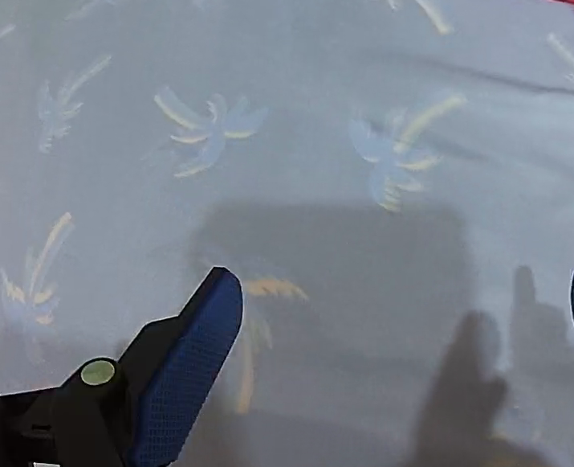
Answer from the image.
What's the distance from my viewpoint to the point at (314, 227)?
17.0 centimetres

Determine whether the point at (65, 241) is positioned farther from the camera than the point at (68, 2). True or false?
false

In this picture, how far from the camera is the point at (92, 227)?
18.7 centimetres

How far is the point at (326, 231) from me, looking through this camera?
16.9 centimetres

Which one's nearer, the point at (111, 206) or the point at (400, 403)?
the point at (400, 403)

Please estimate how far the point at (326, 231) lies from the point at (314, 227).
0.4 centimetres

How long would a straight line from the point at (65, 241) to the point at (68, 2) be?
15.6 centimetres

